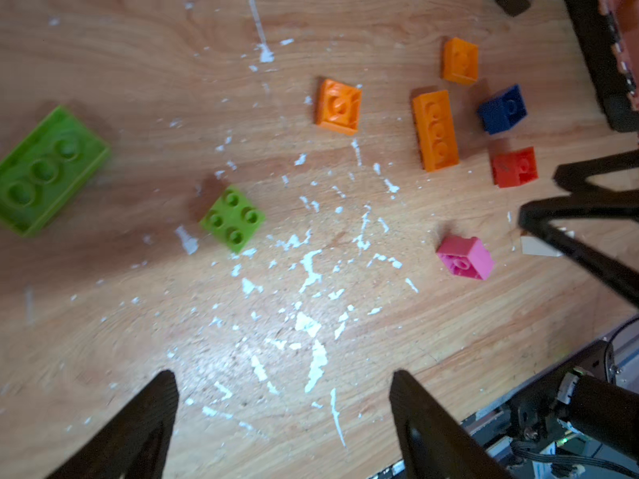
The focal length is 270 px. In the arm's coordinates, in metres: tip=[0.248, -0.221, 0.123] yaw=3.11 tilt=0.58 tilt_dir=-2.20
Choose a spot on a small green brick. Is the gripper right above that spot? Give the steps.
Small green brick: pixel (233, 218)
Going straight down, the gripper lands at: (230, 306)
Offset right in the picture ≈ -0.002 m
Offset up in the picture ≈ 0.059 m
Picture right, in the arm's axes = (cos(yaw), sin(yaw)) = (cos(3.11), sin(3.11)) = (-1.000, 0.032)
Picture up, in the arm's axes = (-sin(yaw), cos(yaw)) = (-0.032, -1.000)
Move = offset right · picture right + offset up · picture up = -0.002 · (-1.000, 0.032) + 0.059 · (-0.032, -1.000) = (0.000, -0.059) m
New position = tip + move = (0.248, -0.221) + (0.000, -0.059) = (0.248, -0.280) m
Distance to move = √(0.000² + (-0.059)²) = 0.059 m
Lined up (within 0.02 m)? 0.059 ≥ 0.02, so no
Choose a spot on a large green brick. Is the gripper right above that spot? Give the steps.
Large green brick: pixel (40, 170)
Going straight down, the gripper lands at: (230, 306)
Offset right in the picture ≈ -0.109 m
Offset up in the picture ≈ 0.083 m
Picture right, in the arm's axes = (cos(yaw), sin(yaw)) = (cos(3.11), sin(3.11)) = (-1.000, 0.032)
Picture up, in the arm's axes = (-sin(yaw), cos(yaw)) = (-0.032, -1.000)
Move = offset right · picture right + offset up · picture up = -0.109 · (-1.000, 0.032) + 0.083 · (-0.032, -1.000) = (0.106, -0.086) m
New position = tip + move = (0.248, -0.221) + (0.106, -0.086) = (0.354, -0.307) m
Distance to move = √(0.106² + (-0.086)²) = 0.136 m
Lined up (within 0.02 m)? 0.136 ≥ 0.02, so no
